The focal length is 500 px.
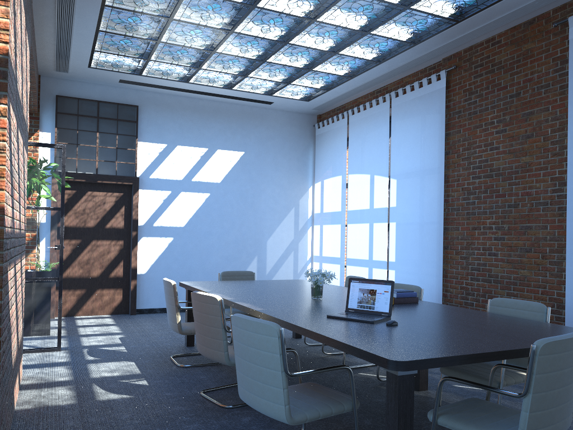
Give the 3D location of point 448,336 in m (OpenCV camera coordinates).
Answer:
(0.99, 0.62, 3.03)

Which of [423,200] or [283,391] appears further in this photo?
[423,200]

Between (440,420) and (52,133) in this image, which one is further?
(52,133)

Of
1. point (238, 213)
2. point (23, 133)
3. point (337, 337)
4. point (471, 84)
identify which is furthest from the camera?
point (238, 213)

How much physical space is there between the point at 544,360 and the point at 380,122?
6339mm

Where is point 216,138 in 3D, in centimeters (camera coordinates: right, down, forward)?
(-134, -184, 947)

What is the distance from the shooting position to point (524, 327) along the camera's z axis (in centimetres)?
339

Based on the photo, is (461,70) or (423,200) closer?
(461,70)

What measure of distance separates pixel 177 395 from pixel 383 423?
1.78 m

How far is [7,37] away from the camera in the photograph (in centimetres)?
268

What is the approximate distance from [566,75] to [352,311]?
11.9 ft

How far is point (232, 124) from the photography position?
9.61m

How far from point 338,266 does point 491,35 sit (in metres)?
4.66

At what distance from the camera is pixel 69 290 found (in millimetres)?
8423

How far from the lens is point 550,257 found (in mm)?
5461

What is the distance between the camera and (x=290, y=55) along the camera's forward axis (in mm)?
7102

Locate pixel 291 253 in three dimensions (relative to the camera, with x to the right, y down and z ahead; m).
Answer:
(0.10, 0.38, 10.15)

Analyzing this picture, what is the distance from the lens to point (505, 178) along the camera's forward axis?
603 centimetres

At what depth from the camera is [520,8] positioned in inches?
216

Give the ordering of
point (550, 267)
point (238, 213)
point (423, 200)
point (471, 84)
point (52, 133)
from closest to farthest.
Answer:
point (550, 267) → point (471, 84) → point (423, 200) → point (52, 133) → point (238, 213)

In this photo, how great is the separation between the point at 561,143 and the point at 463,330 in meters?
3.24

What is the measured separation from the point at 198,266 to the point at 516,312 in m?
6.34

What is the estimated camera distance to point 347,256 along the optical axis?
9.06 m
